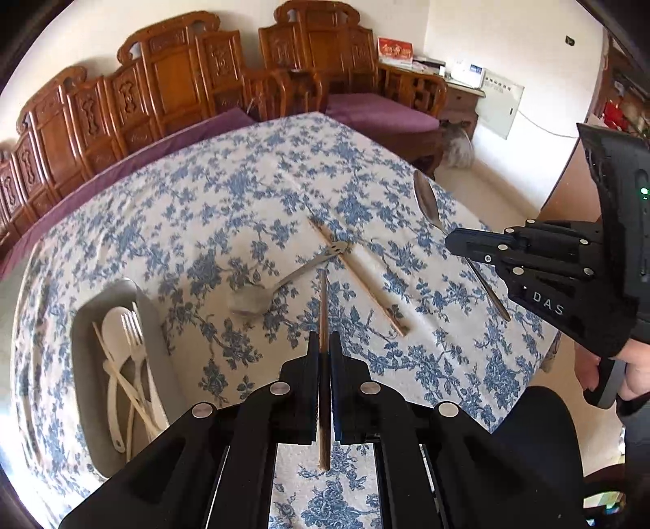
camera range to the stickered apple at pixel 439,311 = Not visible.
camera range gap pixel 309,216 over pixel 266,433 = 29.8cm.
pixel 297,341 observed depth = 25.1cm.
